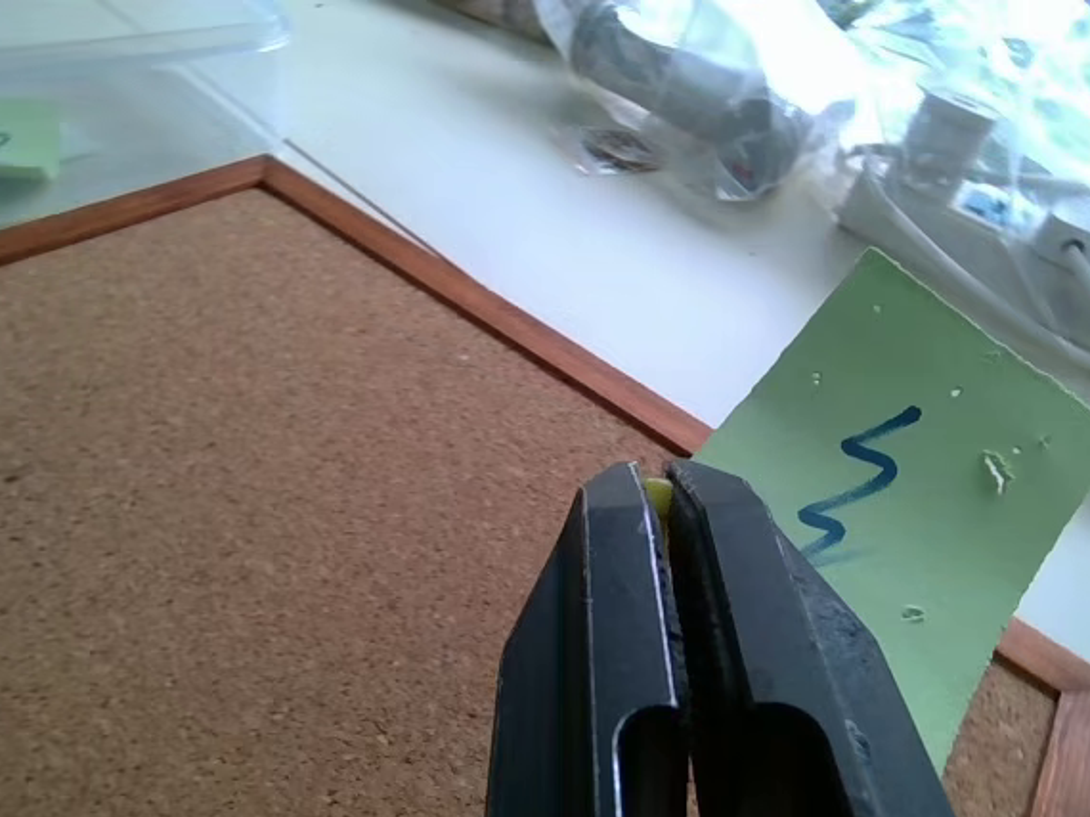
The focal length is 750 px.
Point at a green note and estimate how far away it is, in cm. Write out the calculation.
Pixel: (909, 450)
Opposite edges: (757, 387), (1021, 594)
Span in pixels = sqrt((1021 - 757)**2 + (594 - 387)**2) = 335 px
Actual span ~ 5.2 cm
Depth = focal length * actual span / span in pixels = 750 * 5.2 / 335 = 11.6 cm
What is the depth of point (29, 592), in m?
0.183
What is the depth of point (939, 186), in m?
0.303
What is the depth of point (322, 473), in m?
0.226
